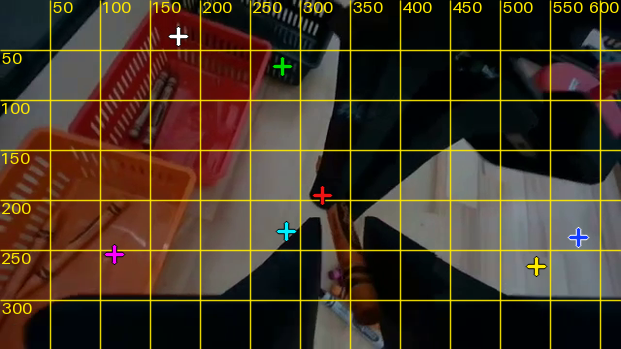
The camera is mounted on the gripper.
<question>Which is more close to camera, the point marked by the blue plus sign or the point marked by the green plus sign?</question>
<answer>The point marked by the green plus sign.</answer>
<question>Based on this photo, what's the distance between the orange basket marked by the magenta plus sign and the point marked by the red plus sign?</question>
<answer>Roughly 205 mm.</answer>
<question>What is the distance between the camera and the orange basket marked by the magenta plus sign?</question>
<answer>Roughly 244 mm.</answer>
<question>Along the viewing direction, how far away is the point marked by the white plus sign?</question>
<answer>Roughly 305 mm.</answer>
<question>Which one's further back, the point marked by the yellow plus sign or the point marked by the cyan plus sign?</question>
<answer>The point marked by the yellow plus sign.</answer>
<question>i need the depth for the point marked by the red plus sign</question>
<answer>Roughly 123 mm.</answer>
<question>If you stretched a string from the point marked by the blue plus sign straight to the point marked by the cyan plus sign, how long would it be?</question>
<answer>Roughly 373 mm.</answer>
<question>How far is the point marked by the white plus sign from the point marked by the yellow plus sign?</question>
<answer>Roughly 457 mm.</answer>
